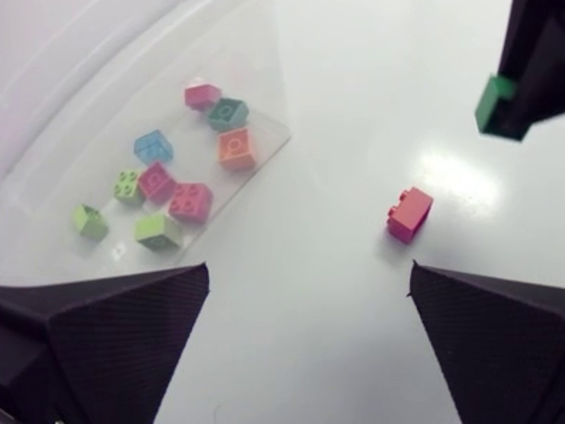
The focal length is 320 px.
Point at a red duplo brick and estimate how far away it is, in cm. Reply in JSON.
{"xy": [409, 214], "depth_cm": 22.5}
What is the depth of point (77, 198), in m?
0.148
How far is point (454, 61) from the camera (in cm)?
33.1
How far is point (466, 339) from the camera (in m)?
0.069
